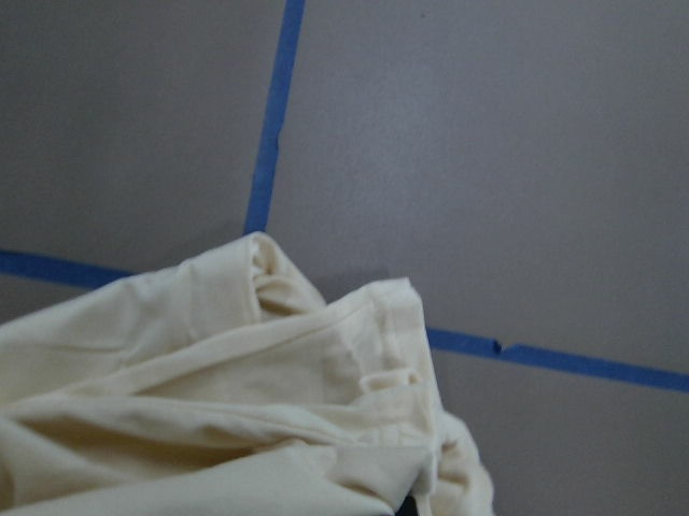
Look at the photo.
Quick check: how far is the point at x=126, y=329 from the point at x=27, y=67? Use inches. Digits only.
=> 5.1
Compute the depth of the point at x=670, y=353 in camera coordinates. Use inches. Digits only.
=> 10.9
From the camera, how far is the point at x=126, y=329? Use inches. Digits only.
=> 7.7
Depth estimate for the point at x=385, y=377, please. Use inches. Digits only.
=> 8.6
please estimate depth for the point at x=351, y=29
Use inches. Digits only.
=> 10.9
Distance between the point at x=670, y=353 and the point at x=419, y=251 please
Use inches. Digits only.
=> 6.2
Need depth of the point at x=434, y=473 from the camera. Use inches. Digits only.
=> 7.6
